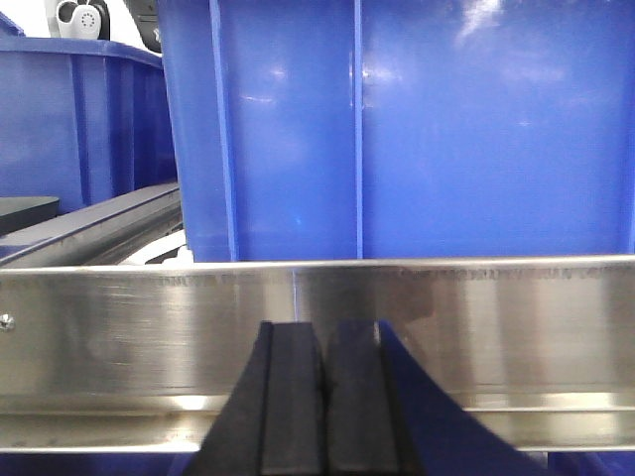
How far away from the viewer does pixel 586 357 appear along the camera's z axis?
235mm

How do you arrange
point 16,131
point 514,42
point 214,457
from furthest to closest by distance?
point 16,131, point 514,42, point 214,457

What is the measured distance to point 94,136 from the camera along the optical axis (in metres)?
0.492

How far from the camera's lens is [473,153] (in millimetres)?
245

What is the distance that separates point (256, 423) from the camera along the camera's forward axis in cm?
7.9

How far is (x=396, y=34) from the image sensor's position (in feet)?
0.777

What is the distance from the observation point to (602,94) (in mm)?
240

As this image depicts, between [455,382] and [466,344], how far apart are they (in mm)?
19

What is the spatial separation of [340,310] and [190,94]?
0.132 meters

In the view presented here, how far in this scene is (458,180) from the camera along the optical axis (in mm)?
248

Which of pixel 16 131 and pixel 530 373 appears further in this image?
pixel 16 131

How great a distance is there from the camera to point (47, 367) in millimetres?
243

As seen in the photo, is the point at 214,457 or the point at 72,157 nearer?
the point at 214,457

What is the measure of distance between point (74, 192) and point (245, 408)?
46.0cm

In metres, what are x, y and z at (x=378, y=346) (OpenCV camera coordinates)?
(0.013, 0.026, 0.101)

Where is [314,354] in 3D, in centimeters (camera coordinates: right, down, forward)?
(-0.1, 2.7, 10.0)

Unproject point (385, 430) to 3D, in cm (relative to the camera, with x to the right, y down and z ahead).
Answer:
(1.1, 3.3, 7.7)

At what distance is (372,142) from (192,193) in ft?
0.324

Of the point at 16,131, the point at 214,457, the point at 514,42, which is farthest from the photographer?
the point at 16,131

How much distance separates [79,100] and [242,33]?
30.8cm

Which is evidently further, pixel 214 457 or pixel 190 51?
pixel 190 51

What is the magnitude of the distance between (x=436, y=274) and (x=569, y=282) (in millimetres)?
62

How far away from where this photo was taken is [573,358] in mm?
235
